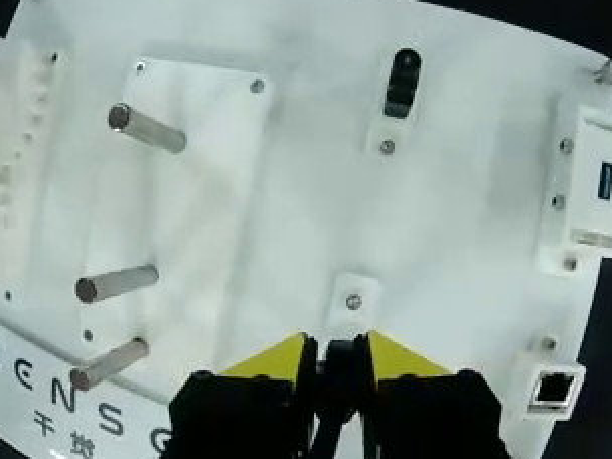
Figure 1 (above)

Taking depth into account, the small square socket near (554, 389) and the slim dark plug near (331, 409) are 8.6 cm apart.
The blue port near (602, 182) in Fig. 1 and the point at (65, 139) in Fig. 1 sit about 20.9 cm from each other.
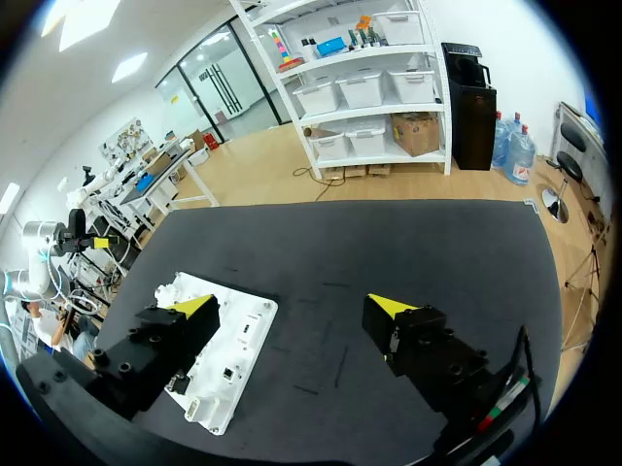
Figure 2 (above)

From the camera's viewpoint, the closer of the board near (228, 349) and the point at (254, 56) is the board near (228, 349).
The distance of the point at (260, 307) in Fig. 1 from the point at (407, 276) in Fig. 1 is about 5.3 cm.
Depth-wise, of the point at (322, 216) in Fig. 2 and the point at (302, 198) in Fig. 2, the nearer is the point at (322, 216) in Fig. 2.
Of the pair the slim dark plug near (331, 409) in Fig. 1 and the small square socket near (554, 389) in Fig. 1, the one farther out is the small square socket.
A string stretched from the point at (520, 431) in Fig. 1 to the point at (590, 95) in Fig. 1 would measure 13.6 cm.
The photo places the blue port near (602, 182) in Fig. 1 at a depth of 11.5 cm.
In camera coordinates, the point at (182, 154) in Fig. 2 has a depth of 156.1 cm.
